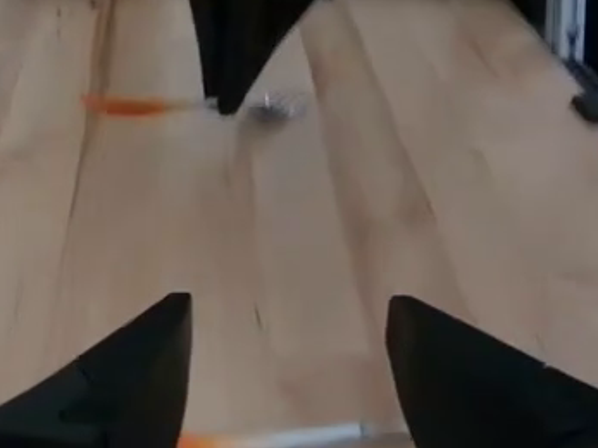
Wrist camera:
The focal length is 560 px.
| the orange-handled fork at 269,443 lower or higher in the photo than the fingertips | Lower. |
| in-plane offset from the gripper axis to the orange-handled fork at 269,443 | Left 0.1 inches; down 3.3 inches. |
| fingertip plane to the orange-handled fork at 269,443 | 2.5 inches. |
